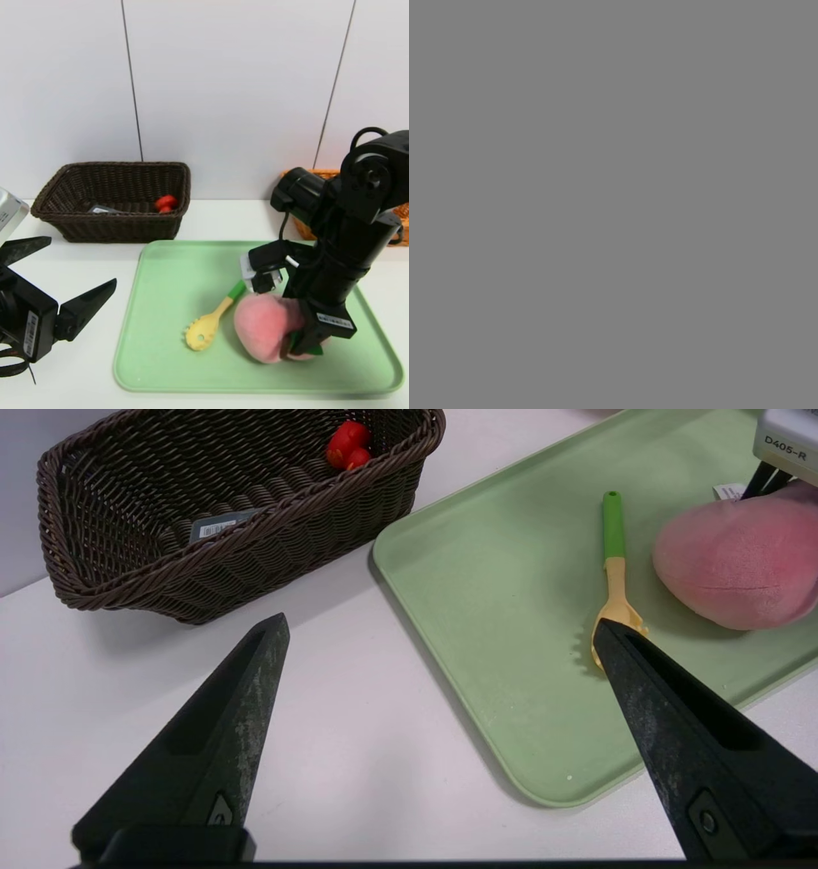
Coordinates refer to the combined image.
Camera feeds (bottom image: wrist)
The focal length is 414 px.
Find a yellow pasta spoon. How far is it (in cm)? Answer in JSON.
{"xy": [615, 568], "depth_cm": 30.9}
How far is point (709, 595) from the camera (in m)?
0.257
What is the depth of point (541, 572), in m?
0.333
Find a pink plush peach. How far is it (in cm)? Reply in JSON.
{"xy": [735, 568], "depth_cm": 24.0}
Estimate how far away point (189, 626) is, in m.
0.366
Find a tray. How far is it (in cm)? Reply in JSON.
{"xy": [498, 601], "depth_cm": 32.7}
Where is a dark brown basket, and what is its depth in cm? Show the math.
Location: (192, 582)
Endpoints: (38, 517), (403, 517)
Apparent span = 403 - 38 = 365 px
Physical span: about 28.0 cm
Depth = focal length * physical span / apparent span = 414 * 28.0 / 365 = 31.8 cm
